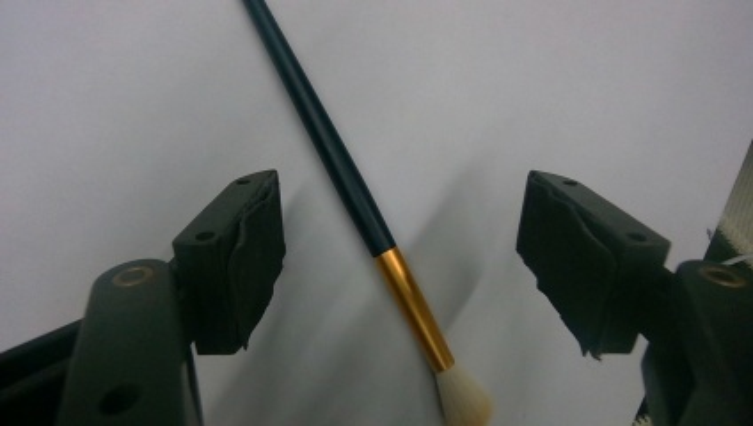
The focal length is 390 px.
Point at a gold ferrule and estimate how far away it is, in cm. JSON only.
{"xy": [391, 261], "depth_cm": 10.8}
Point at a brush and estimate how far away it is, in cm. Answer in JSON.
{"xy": [466, 403], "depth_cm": 10.8}
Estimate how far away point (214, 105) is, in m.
0.110
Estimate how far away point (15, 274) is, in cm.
9.3
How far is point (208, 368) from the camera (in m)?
0.098
